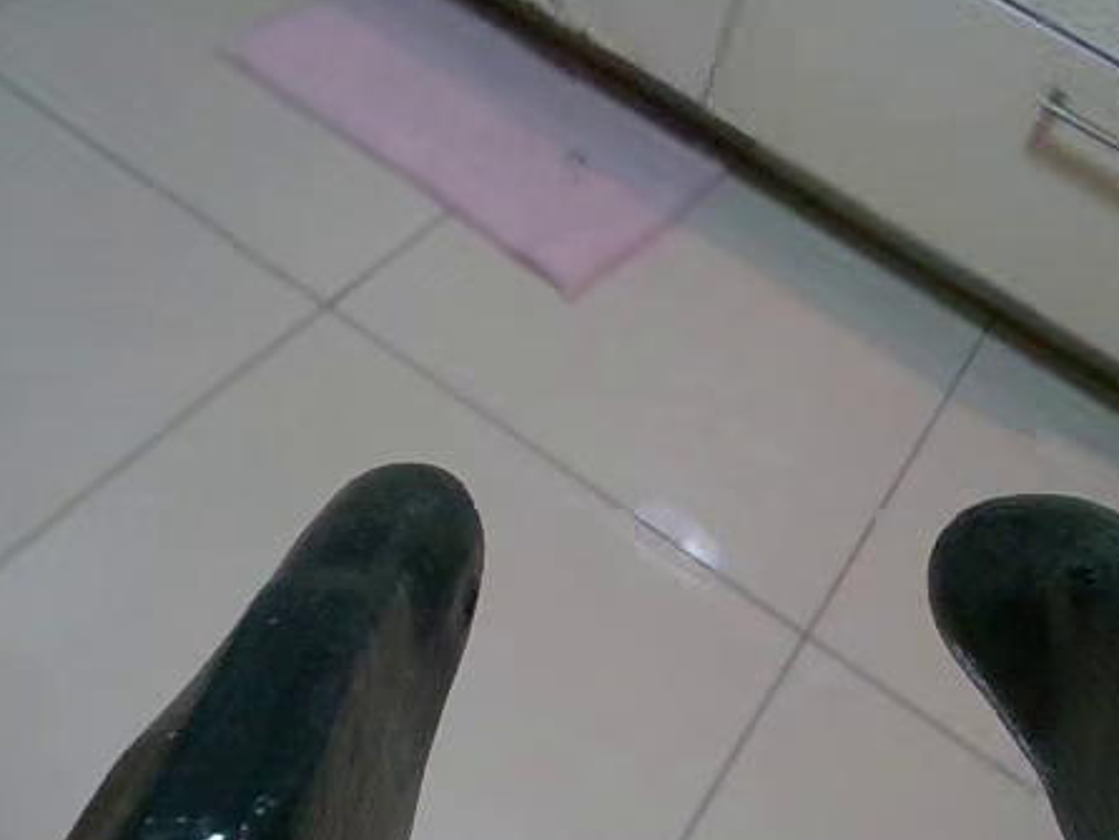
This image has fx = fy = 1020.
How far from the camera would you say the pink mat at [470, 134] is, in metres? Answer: 0.982 metres
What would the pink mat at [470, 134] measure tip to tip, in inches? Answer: 16.7 inches
